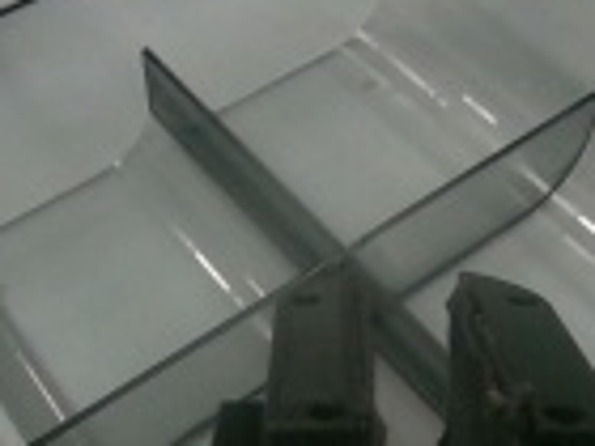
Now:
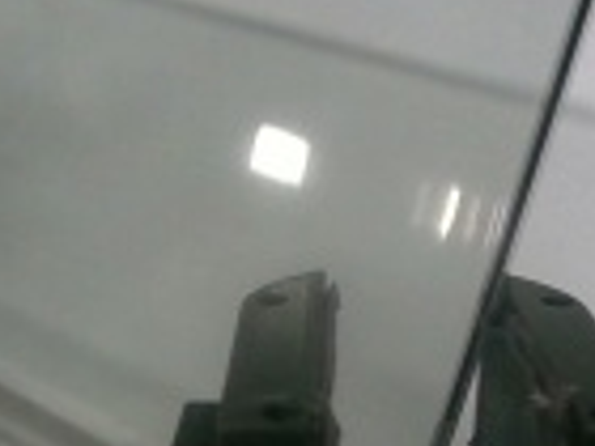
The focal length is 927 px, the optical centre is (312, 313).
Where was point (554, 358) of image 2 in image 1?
on the gripper
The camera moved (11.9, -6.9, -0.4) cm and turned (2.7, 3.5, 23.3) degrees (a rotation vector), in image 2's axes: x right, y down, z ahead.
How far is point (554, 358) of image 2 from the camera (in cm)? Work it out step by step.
Match in image 1: it moves with the camera, so can't triangulate
Depth ≈ 8.5 cm
